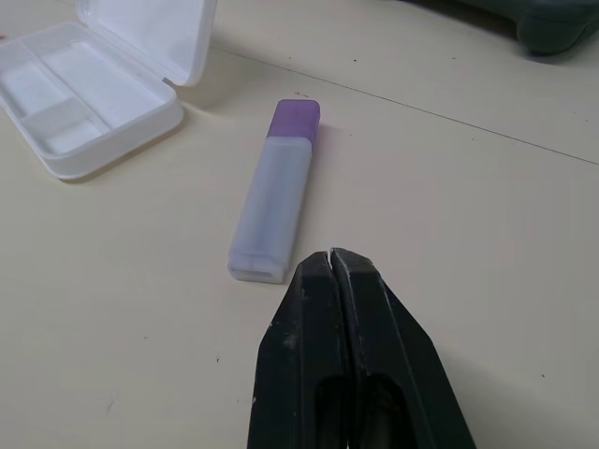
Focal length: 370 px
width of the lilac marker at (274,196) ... 2.6 cm
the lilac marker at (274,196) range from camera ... 17.2 cm
